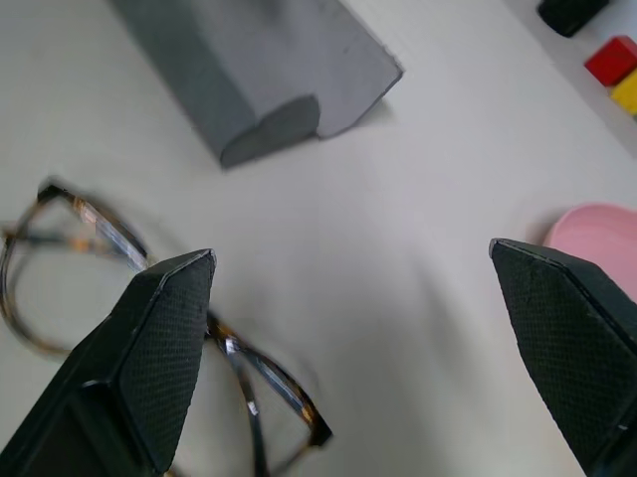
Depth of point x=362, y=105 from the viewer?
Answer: 0.236 metres.
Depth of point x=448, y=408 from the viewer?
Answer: 0.161 metres.
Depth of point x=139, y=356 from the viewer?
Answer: 0.062 metres.
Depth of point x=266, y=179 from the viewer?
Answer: 0.189 metres.
